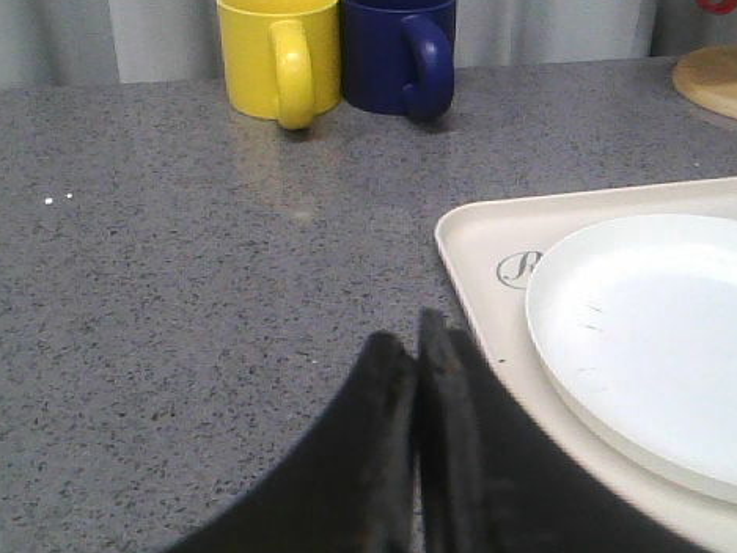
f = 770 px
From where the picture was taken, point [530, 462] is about 3.2 inches away.
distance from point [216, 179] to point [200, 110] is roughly 4.3 inches
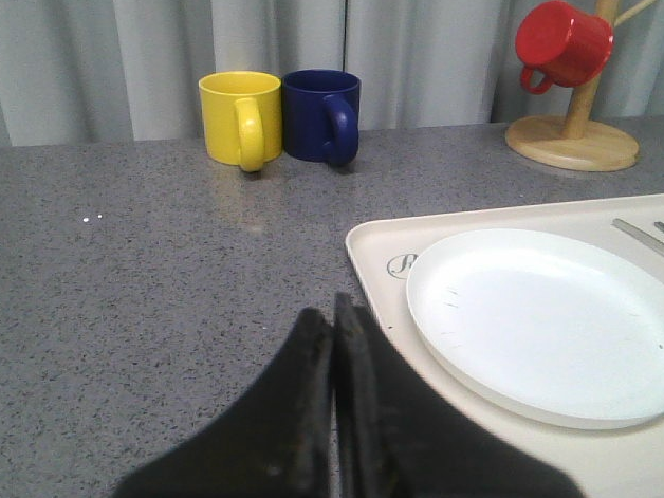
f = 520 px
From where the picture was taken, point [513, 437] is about 11.4 inches away.
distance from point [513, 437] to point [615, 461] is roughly 2.0 inches
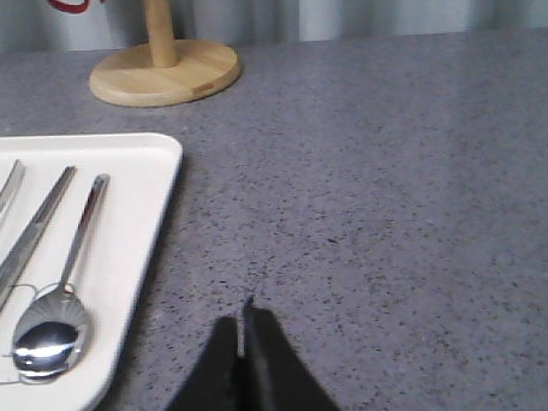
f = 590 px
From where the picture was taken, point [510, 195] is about 15.4 inches away.
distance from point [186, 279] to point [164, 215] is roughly 2.2 inches
